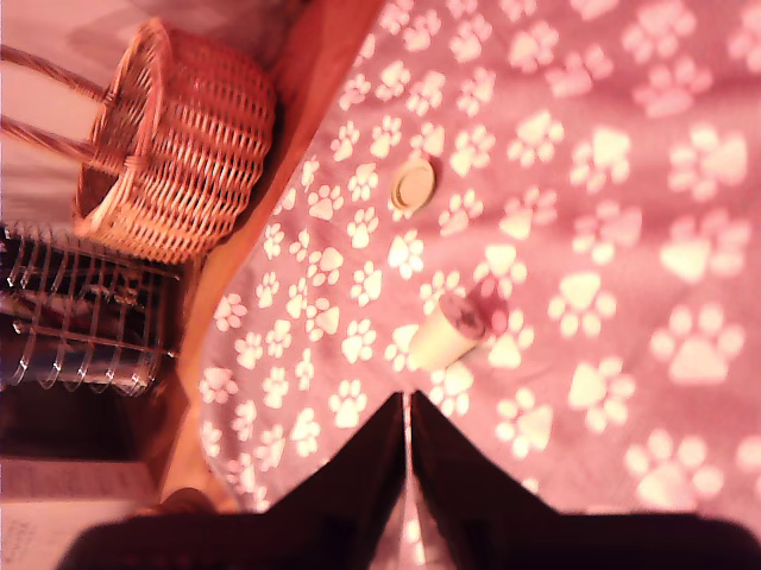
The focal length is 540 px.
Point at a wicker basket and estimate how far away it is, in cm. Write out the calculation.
Pixel: (173, 154)
Opposite edges: (83, 236), (164, 23)
Apparent span = √((164 - 83)² + (236 - 23)²) = 228 px
Real span ≈ 20.4 cm
Distance from the camera = focal length · real span / apparent span = 540 · 20.4 / 228 = 48.3 cm
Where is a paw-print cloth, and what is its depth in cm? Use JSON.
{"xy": [585, 130], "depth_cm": 27.9}
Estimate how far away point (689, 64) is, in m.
0.248
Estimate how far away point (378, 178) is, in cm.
39.4
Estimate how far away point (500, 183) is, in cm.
31.3
